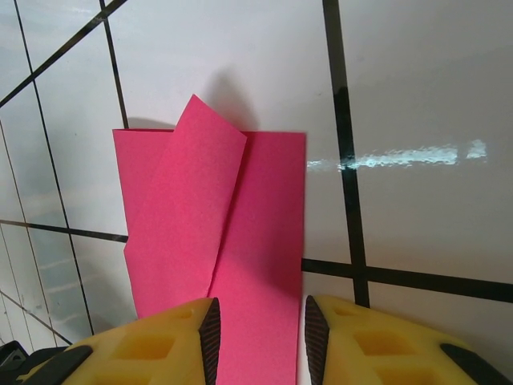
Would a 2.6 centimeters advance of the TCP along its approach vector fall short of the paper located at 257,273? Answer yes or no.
no
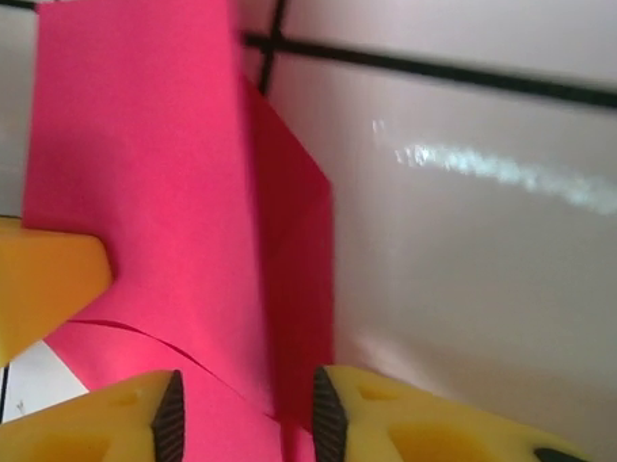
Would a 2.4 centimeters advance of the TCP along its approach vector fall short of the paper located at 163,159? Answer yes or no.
yes
